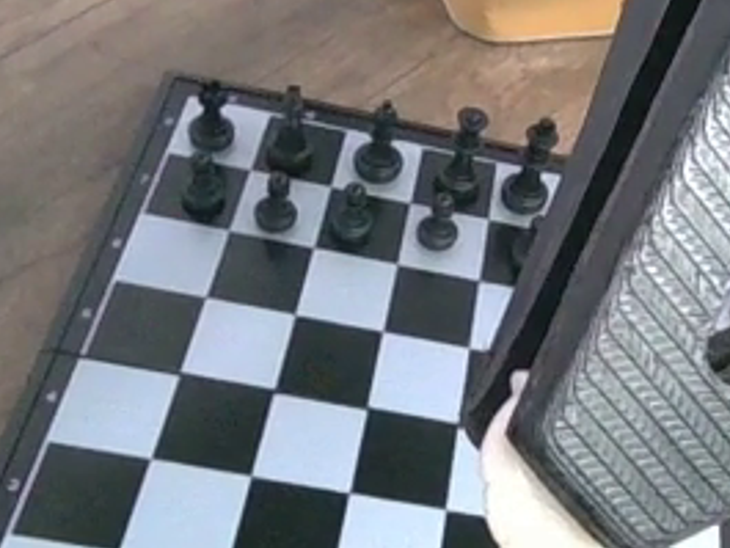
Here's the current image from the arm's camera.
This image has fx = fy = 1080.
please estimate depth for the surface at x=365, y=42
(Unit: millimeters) Roughly 513 mm
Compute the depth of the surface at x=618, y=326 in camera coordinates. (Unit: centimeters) Roughly 8.1 cm
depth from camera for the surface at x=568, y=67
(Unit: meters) Roughly 0.520 m
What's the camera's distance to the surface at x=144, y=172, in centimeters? Roughly 43.0 cm
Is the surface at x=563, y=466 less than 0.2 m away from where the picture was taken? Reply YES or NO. YES
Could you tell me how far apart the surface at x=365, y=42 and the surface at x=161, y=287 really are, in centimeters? Roughly 17.6 cm
